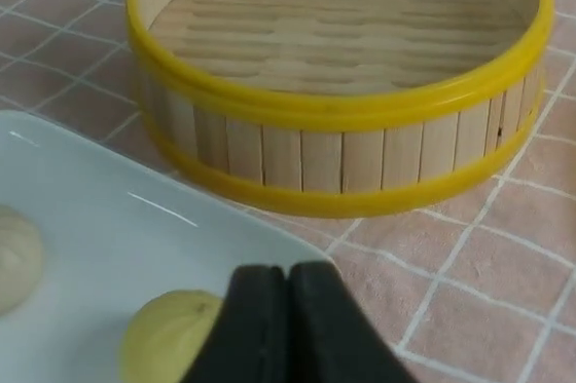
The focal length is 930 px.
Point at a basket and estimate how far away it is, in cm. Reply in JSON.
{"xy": [337, 10], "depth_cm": 56.2}
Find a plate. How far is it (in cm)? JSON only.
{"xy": [4, 380], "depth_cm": 38.4}
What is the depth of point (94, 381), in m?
0.379
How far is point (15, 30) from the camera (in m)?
0.632
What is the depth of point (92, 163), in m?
0.476
